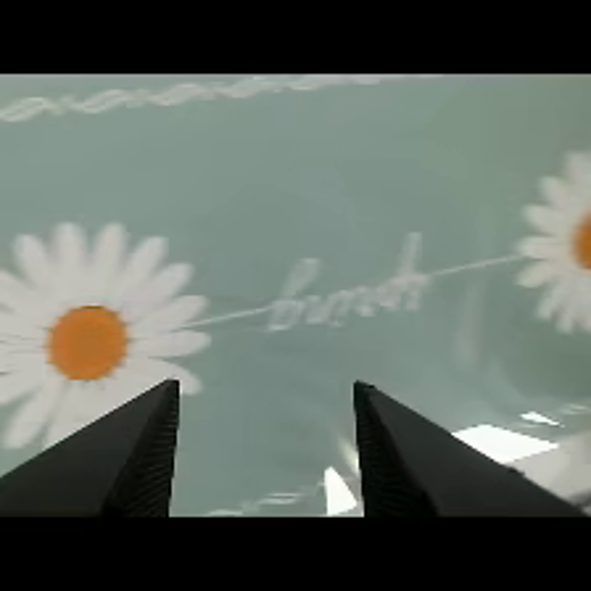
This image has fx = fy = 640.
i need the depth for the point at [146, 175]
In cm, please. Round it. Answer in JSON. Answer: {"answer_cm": 31}
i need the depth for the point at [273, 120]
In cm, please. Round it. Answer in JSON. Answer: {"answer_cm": 32}
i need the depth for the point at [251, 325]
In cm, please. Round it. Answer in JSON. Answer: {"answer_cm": 34}
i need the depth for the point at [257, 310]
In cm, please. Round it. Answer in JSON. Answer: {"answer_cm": 34}
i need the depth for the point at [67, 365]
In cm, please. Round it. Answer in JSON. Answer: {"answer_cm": 31}
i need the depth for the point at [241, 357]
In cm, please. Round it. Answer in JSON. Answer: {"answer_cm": 34}
